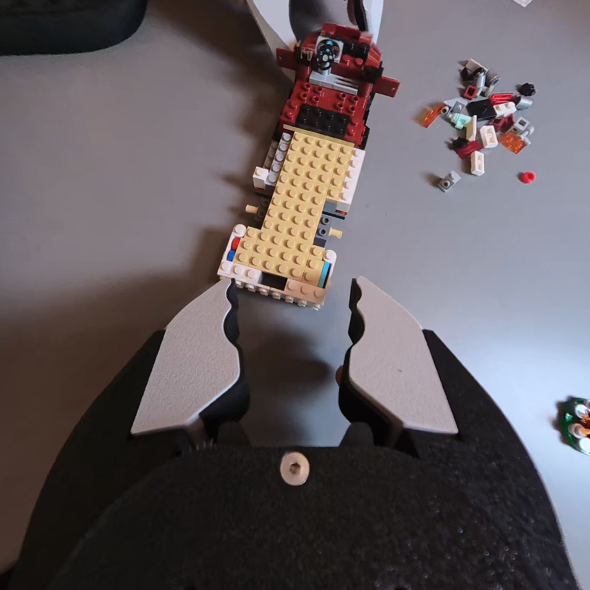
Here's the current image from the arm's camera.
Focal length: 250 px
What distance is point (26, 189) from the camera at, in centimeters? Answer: 17.2 cm.
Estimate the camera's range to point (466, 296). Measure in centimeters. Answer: 16.5 cm.
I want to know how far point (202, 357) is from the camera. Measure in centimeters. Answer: 7.9 cm.
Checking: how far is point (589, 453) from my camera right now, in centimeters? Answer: 14.4 cm.
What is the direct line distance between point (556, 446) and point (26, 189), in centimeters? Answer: 38.1 cm.
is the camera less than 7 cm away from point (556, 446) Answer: No.
